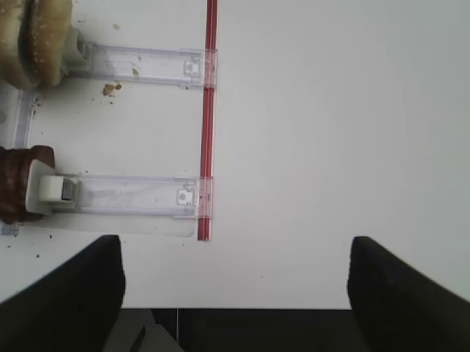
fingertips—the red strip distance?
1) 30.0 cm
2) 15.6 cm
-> 1
